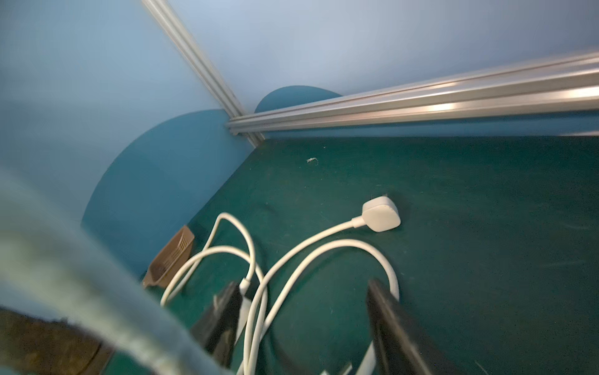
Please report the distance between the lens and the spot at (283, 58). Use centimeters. 39.0 cm
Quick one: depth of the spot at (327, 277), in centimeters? 23.8 cm
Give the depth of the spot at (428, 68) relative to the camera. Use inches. 10.3 in
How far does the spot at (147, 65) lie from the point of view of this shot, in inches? 18.8 in
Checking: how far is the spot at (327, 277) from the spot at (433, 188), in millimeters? 155 mm
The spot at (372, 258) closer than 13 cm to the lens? no
